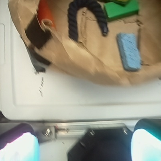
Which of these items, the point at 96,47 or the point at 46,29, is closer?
the point at 46,29

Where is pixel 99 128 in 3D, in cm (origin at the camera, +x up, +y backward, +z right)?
(-8.8, -24.1, 3.5)

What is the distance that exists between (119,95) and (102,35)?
0.392 feet

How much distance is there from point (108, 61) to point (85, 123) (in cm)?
12.7

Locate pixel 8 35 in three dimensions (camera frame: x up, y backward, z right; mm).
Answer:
(91, -262, -145)

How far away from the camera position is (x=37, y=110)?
25.8cm

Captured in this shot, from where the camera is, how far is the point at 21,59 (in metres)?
0.261

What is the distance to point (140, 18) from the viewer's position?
246 mm

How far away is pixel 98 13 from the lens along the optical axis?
24.1cm

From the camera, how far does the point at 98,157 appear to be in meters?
0.189

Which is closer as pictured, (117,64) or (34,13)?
(34,13)

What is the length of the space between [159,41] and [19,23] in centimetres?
24.2

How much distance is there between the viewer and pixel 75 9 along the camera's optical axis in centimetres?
24.0

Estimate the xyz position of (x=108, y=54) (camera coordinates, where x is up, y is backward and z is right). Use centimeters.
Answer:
(4.9, -25.1, 5.4)

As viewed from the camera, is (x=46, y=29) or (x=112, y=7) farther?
(x=112, y=7)

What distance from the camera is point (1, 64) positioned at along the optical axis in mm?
262

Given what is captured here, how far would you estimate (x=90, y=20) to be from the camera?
0.252m

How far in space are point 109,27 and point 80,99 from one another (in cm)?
14.9

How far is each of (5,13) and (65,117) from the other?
243mm

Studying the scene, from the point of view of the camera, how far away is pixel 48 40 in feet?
0.449

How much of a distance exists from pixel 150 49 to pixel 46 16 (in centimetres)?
19.8
